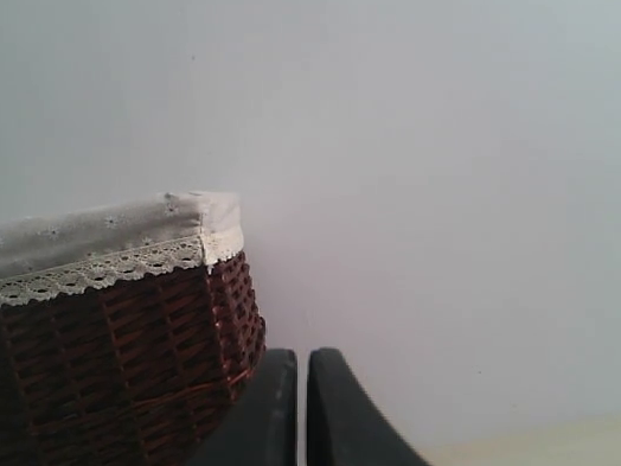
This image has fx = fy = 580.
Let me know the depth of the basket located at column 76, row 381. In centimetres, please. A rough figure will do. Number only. 49
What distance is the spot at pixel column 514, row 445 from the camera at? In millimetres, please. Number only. 671
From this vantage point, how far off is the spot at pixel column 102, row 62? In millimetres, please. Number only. 650
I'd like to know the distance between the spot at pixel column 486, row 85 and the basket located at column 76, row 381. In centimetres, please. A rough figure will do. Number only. 50
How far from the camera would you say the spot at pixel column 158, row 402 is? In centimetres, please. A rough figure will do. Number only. 49
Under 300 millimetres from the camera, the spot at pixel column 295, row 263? nope
